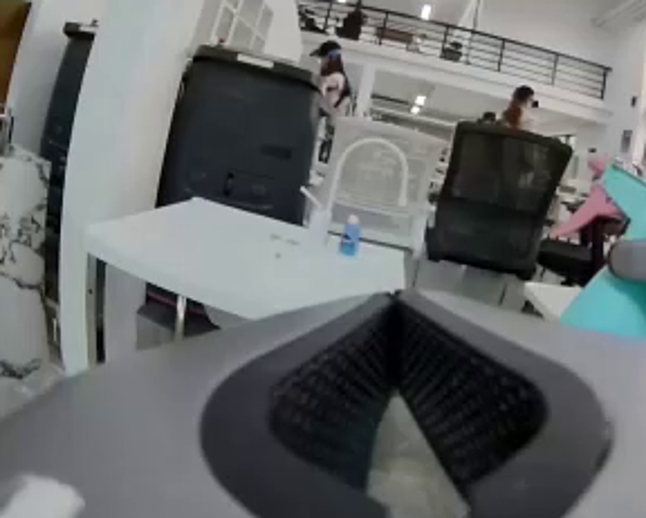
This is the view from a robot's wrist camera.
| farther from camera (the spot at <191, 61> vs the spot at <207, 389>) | spot at <191, 61> |
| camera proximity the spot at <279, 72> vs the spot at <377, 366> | spot at <377, 366> |
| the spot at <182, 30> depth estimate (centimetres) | 93.6 |
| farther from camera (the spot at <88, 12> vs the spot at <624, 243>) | spot at <88, 12> |
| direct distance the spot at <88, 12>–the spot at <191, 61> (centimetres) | 89.8 |
